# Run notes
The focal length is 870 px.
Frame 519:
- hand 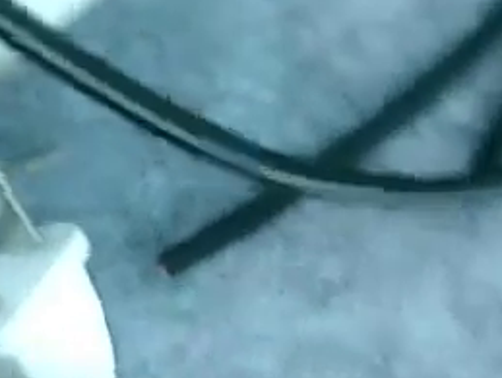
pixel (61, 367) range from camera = 0.115 meters
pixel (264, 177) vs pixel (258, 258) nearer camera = Pixel (264, 177)
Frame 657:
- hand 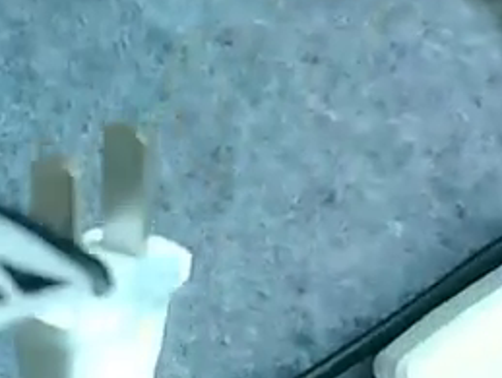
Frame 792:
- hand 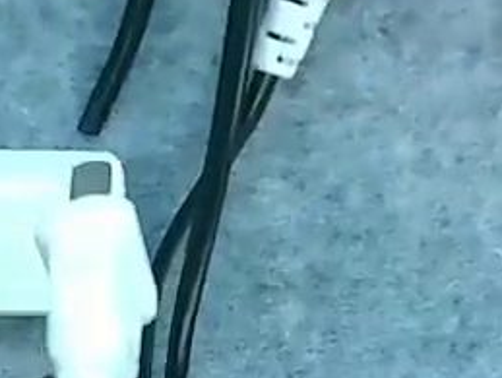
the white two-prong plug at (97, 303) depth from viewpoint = 0.122 meters
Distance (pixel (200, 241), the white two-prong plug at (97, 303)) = 0.054 meters
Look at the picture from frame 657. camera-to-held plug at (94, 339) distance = 0.104 meters
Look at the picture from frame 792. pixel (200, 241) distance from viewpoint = 0.174 meters
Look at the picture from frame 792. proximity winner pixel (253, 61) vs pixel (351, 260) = Pixel (253, 61)
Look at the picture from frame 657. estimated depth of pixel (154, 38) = 0.186 meters
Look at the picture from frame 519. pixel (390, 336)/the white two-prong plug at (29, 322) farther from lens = Pixel (390, 336)
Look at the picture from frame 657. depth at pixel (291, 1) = 0.192 meters
